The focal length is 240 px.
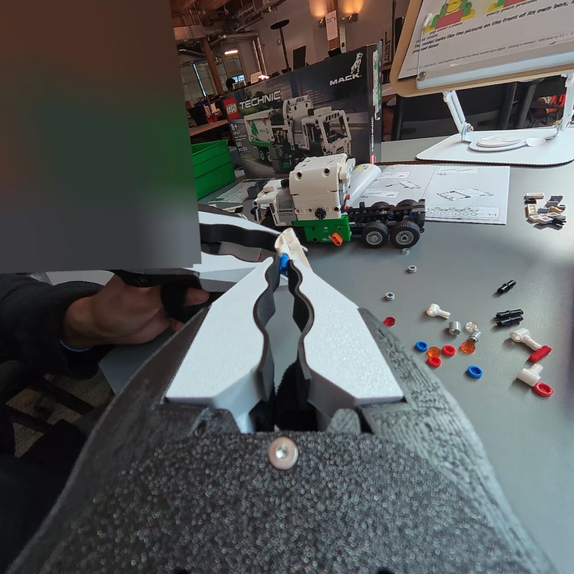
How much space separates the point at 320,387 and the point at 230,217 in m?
0.171

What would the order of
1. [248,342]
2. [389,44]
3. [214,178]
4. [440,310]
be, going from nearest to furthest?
1. [248,342]
2. [440,310]
3. [214,178]
4. [389,44]

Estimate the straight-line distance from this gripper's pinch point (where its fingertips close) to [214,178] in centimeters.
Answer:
60.3

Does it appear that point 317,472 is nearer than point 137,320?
Yes

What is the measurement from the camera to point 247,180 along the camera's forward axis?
67.8 cm

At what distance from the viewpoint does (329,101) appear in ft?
1.472

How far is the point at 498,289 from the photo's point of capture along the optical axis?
20.3 cm

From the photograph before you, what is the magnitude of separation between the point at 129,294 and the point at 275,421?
148 millimetres

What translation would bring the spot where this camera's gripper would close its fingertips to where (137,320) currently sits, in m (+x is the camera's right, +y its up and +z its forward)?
(-0.132, -0.045, 0.061)

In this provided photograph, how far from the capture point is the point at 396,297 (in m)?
0.228

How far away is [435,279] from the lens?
23.3 centimetres

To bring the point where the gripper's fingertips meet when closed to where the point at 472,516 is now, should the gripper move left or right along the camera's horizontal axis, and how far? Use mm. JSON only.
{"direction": "right", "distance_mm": 33}

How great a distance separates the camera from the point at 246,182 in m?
0.664

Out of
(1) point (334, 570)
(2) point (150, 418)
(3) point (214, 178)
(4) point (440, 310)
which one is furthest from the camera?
(3) point (214, 178)

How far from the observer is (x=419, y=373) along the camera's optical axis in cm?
7.0

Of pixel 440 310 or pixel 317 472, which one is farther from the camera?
pixel 440 310

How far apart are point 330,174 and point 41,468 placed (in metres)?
0.428

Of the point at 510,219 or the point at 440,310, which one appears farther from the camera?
the point at 510,219

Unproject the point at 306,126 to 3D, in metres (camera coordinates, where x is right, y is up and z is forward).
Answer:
(0.041, 0.334, 0.501)

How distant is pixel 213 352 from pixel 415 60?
0.557 metres

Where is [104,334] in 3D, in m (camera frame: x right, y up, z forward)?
(-0.169, -0.044, 0.223)

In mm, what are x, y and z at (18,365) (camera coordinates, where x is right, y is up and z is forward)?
(-396, -116, 356)

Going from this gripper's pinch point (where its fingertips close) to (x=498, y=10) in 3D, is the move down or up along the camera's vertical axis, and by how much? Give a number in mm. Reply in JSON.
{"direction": "up", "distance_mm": 346}

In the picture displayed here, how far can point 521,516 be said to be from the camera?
0.365 ft

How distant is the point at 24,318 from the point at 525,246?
0.492m

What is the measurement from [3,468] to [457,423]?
0.363 metres

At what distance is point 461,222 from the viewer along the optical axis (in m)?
0.292
